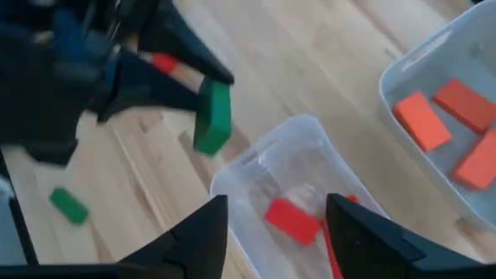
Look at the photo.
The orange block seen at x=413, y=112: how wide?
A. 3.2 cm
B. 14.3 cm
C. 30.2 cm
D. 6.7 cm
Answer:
A. 3.2 cm
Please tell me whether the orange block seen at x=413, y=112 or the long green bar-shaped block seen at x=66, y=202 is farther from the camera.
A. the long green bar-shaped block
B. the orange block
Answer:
A. the long green bar-shaped block
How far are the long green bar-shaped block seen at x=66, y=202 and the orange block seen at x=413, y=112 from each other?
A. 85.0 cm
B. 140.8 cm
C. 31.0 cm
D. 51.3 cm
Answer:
D. 51.3 cm
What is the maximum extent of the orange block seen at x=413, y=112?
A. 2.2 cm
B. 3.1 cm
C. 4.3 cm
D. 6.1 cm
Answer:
D. 6.1 cm
